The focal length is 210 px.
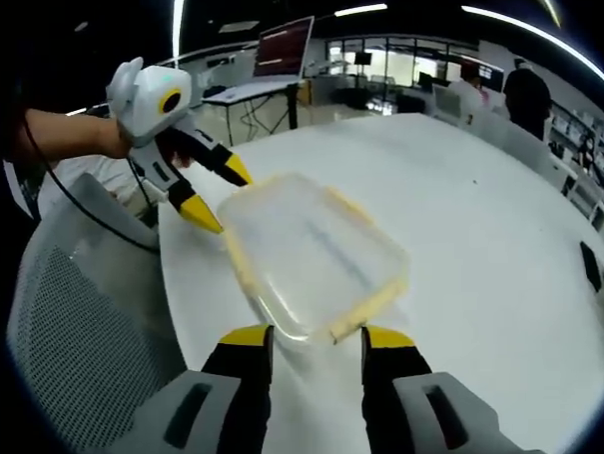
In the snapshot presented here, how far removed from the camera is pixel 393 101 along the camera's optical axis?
373.6 centimetres

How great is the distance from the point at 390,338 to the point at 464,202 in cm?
35.1

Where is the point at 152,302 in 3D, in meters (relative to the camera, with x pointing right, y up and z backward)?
(-0.194, -0.094, -0.208)

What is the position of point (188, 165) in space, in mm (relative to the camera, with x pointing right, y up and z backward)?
(-145, 79, -233)

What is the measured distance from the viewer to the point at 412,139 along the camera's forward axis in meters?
0.54

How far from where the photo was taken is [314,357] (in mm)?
157

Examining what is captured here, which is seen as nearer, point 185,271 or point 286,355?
point 286,355

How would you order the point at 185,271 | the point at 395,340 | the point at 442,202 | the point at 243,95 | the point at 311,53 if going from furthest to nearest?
the point at 311,53 > the point at 243,95 > the point at 442,202 > the point at 185,271 > the point at 395,340

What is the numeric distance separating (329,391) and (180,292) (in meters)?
0.19

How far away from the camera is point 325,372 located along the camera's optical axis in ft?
0.48

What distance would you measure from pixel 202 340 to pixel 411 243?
0.27 meters

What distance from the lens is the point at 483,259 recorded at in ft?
0.68

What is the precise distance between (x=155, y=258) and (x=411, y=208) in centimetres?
40.0

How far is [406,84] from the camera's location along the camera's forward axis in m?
3.51

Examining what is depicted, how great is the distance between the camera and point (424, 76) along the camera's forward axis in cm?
297.6

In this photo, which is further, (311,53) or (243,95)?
(311,53)

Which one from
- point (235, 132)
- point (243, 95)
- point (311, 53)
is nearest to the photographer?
point (243, 95)

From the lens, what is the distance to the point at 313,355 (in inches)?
6.24

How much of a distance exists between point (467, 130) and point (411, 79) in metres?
4.17

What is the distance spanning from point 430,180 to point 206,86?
577.5 cm

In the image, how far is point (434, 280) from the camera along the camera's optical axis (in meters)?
0.20

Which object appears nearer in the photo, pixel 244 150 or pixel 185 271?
pixel 185 271

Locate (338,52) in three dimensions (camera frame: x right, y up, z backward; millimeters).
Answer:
(829, 4317, -3836)
